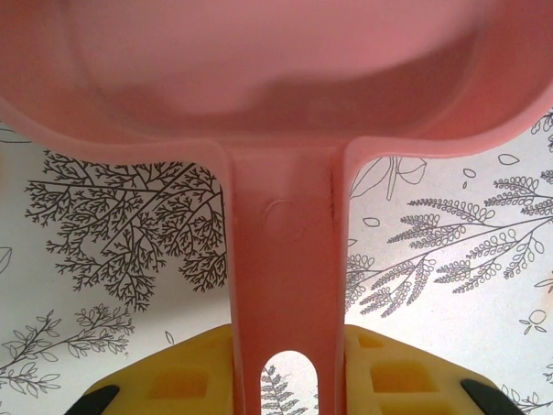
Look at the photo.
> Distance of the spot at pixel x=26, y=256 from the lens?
Its depth is about 10.9cm.
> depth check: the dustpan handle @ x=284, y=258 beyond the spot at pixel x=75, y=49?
No
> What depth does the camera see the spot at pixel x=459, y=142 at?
Roughly 7.3cm.
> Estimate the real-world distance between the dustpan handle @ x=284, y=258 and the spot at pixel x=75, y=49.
Best guess: 8.2cm.
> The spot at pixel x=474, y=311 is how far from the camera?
I'd say 12.0cm.
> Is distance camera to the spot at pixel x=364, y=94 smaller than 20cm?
Yes
